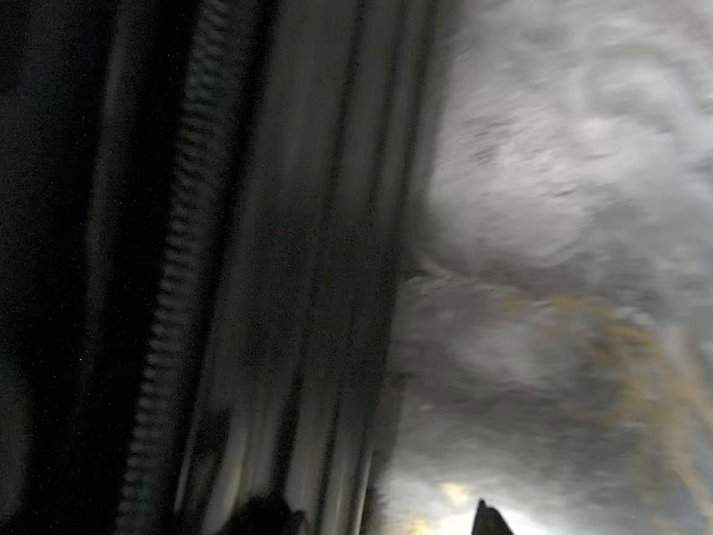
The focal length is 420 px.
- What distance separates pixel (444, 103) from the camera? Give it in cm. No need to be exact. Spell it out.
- sixteen centimetres
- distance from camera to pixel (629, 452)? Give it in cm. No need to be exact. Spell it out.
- eleven centimetres
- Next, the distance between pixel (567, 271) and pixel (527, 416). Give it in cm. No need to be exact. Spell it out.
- five centimetres
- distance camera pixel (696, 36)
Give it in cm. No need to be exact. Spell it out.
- twelve centimetres
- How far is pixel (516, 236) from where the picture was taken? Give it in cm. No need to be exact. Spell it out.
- fourteen centimetres
